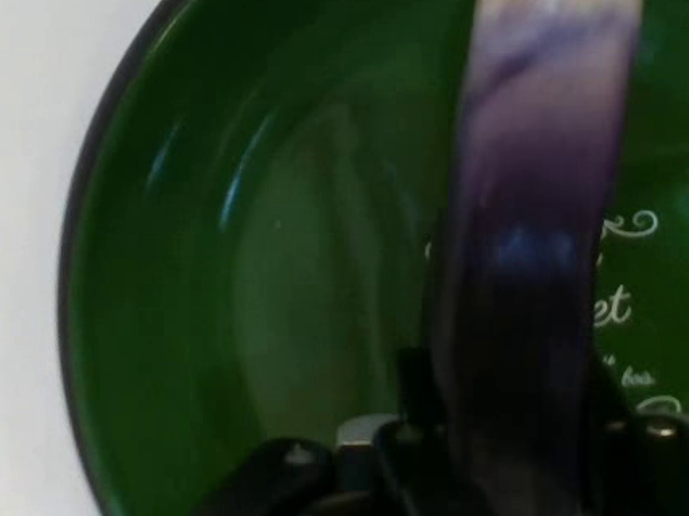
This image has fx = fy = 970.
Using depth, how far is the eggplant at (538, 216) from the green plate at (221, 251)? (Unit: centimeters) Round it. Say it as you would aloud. eleven centimetres
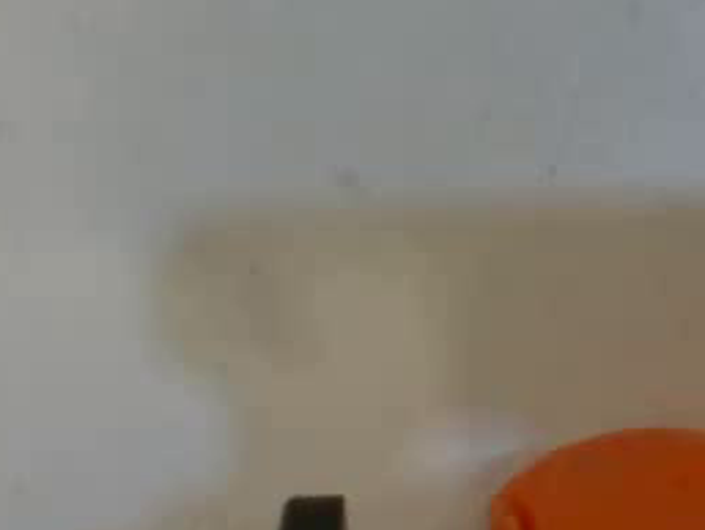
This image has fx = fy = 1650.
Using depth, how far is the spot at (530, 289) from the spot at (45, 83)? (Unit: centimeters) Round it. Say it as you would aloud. eight centimetres
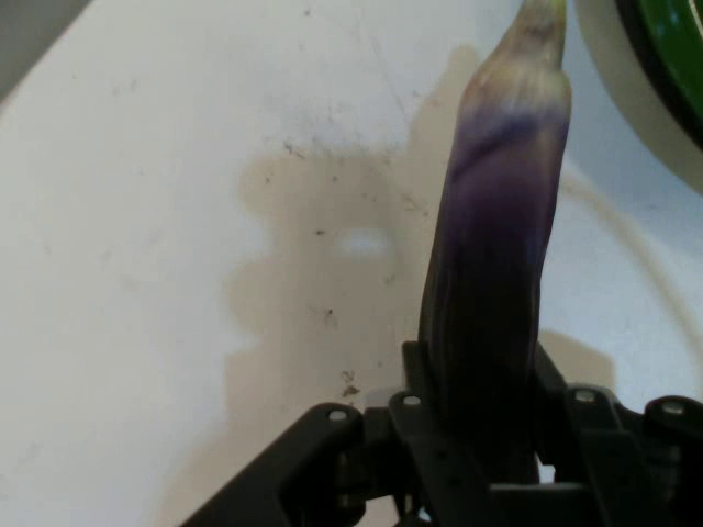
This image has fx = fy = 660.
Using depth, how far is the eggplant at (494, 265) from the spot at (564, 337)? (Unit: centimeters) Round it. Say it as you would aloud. nine centimetres
